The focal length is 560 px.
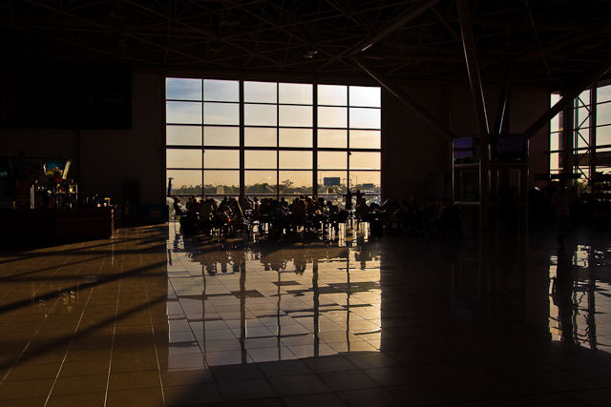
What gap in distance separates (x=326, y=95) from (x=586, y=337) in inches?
871

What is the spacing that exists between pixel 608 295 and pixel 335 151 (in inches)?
776

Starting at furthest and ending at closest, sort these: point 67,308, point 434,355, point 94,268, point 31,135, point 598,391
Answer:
point 31,135
point 94,268
point 67,308
point 434,355
point 598,391

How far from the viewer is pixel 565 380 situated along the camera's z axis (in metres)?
3.75

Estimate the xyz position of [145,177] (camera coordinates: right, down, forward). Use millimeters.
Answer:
(-6850, -1104, 23797)

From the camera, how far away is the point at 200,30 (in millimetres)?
18922

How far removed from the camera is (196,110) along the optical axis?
2441 centimetres

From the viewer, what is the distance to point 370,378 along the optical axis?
3.80 meters

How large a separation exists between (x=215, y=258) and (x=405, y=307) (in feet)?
17.6

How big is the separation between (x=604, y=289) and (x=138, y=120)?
20349mm

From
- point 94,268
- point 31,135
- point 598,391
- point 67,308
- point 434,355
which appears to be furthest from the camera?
point 31,135

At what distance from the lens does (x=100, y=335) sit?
4.99m

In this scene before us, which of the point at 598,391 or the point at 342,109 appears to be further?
the point at 342,109

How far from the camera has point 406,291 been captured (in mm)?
7148

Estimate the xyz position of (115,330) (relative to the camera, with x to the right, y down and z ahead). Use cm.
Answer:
(-176, 118, 517)

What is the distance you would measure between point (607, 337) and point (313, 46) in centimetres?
1760

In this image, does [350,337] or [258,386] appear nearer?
[258,386]

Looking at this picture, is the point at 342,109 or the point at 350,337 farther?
the point at 342,109

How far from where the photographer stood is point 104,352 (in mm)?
4449

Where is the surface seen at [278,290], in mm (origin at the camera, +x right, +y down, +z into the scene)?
(-355, 1133, 7246)

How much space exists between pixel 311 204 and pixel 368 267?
915 cm

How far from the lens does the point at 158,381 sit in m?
3.73

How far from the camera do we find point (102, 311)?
600cm
